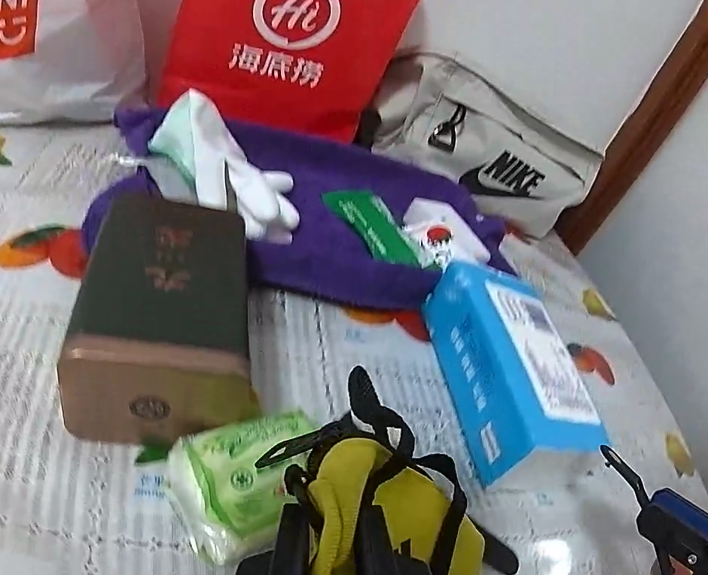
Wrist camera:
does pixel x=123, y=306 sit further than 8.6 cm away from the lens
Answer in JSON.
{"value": true}
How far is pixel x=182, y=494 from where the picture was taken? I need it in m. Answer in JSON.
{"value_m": 0.16}
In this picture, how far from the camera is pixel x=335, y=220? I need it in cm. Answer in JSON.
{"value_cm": 41}
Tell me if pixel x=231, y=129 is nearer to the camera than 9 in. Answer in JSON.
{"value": false}
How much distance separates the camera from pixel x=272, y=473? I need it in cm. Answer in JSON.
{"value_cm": 18}
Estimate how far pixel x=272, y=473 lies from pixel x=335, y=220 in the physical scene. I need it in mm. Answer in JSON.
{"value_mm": 267}
